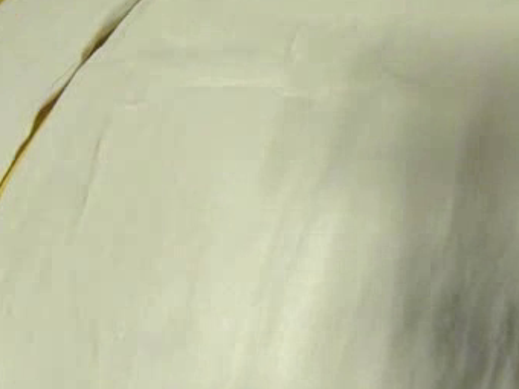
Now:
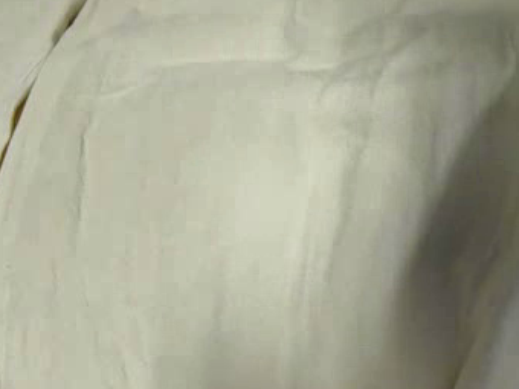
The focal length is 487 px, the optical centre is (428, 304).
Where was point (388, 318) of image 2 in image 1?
[335, 314]
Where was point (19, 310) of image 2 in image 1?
[9, 285]
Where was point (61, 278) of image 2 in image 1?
[55, 259]
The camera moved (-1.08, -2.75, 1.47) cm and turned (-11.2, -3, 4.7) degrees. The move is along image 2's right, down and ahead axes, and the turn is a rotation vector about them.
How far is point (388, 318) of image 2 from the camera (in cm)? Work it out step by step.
Same point in image 1: (335, 314)
Lens distortion: small
Corrected for the turn = (335, 314) rotated by (11.2, 3, -4.7) degrees = (357, 225)
Disparity in y = 225 − 318 = -93 px
Pixels from centre = 225 − 304 = -79 px
Depth = (focal length × move down − pixels from centre × move ahead) / disparity = (487 × (-2.75) − (-79) × 1.47) / (-93) = (-1339.25 − (-116.13)) / (-93) = -1223.12 / (-93) = 13.2 cm
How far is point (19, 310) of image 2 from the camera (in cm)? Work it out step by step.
Same point in image 1: (9, 285)
Lens distortion: too large to triangulate
Depth ≈ 14.0 cm
